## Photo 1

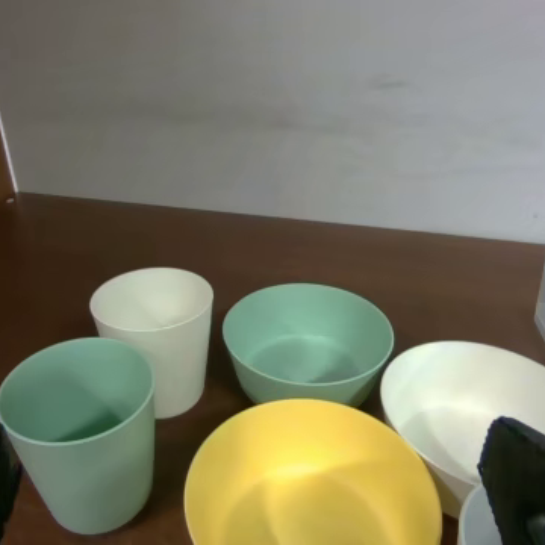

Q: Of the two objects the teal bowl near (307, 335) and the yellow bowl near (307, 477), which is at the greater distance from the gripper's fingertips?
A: the teal bowl
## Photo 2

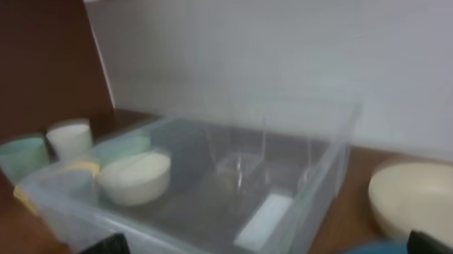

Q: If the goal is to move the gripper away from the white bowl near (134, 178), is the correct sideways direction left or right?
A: right
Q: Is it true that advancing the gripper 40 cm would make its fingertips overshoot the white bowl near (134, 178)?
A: yep
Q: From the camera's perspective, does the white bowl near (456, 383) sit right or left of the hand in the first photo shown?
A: right
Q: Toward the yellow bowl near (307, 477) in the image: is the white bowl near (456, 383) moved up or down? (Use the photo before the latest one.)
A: down
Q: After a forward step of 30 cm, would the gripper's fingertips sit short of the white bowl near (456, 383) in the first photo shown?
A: nope
